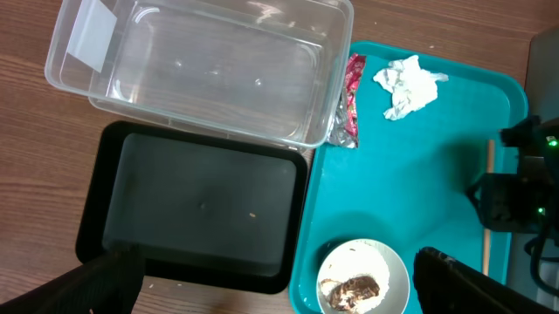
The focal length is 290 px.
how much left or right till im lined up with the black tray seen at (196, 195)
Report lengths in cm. 11.6 centimetres to the left
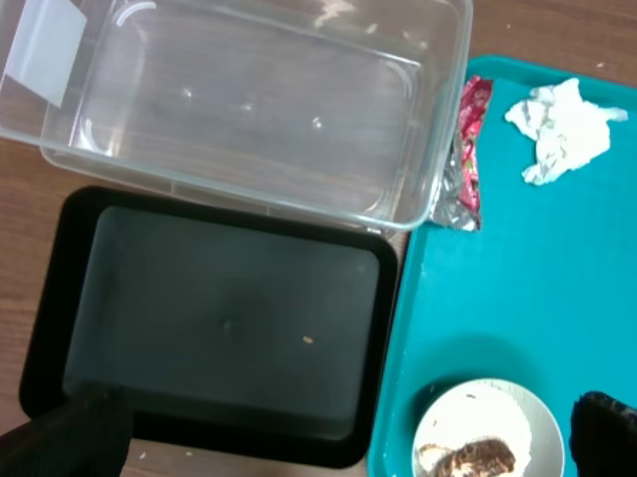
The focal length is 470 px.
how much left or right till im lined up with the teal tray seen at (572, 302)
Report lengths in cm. 19.9 centimetres to the right
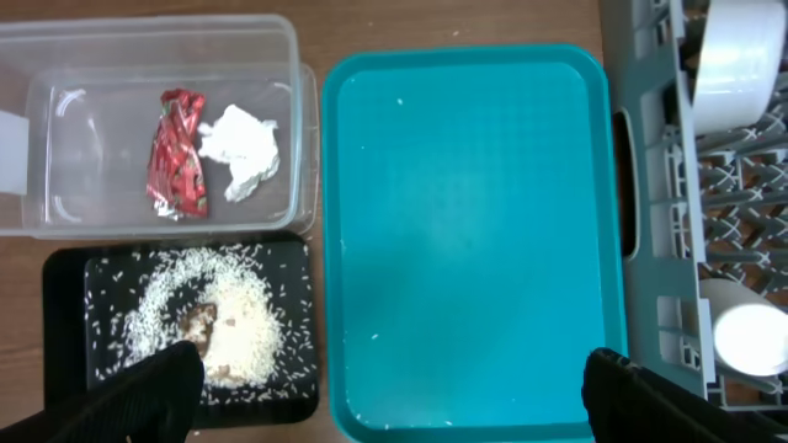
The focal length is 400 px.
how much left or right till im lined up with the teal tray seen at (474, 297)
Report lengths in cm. 8.4 centimetres to the right
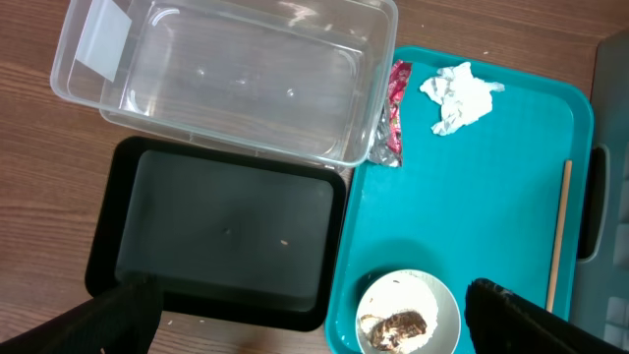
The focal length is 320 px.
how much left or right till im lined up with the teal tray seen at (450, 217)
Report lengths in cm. 17.7 centimetres to the right
